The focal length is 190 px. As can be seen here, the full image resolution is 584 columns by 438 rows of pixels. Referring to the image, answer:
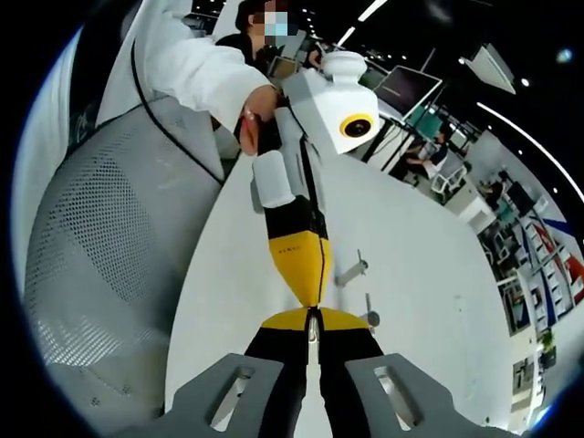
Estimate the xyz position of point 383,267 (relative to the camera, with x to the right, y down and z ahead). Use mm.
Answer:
(148, 82, 331)

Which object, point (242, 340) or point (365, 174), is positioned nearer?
point (242, 340)

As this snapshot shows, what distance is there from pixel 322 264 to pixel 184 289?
17.4 cm

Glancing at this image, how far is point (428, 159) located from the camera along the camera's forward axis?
1.871 m

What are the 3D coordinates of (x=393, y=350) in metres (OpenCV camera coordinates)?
(0.139, 0.197, 0.229)

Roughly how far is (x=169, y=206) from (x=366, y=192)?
43.1cm

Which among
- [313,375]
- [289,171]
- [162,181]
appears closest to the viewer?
[289,171]

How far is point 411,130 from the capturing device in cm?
148.3

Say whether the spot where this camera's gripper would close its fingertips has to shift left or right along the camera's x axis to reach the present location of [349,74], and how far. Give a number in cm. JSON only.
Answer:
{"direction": "right", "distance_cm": 3.2}

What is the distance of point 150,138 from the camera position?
160 millimetres

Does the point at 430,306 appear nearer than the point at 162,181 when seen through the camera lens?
No

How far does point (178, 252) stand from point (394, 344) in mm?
348

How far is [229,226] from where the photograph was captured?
266mm

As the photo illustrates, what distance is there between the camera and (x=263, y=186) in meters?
0.106

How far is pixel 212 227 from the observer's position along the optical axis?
9.97 inches

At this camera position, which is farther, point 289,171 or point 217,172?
point 217,172

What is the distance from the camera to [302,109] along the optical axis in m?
0.117

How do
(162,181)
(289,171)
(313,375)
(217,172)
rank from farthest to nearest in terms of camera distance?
(217,172) > (162,181) > (313,375) > (289,171)

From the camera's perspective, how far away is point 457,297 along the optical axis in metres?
0.369

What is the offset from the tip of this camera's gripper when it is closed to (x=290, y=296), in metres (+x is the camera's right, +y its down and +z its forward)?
(-0.020, 0.031, 0.111)

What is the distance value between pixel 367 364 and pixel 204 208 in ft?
0.984

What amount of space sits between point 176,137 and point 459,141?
6.212 m

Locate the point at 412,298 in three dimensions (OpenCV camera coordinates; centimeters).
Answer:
(20.9, 14.4, 31.0)

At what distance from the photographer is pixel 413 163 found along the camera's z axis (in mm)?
1974

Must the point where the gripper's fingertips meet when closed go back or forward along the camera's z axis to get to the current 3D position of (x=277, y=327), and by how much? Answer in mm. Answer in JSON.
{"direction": "back", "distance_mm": 42}

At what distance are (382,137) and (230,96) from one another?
834 mm

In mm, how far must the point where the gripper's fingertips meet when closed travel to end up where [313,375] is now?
128
